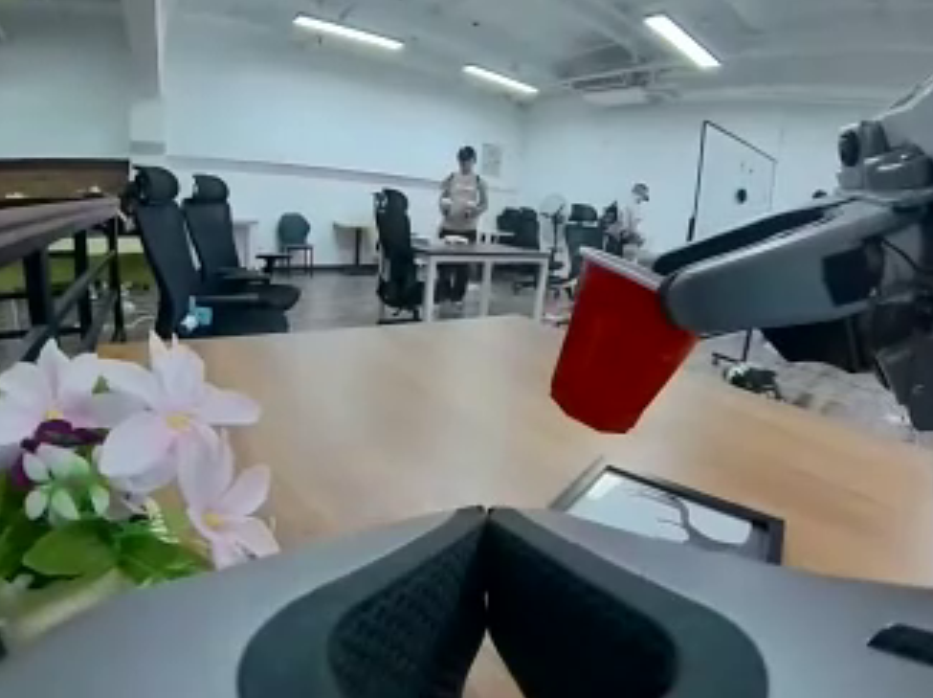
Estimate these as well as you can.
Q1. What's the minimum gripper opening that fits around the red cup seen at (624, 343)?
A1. Probably around 5.4 centimetres.

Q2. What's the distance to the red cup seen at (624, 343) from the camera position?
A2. 18.5 centimetres from the camera.

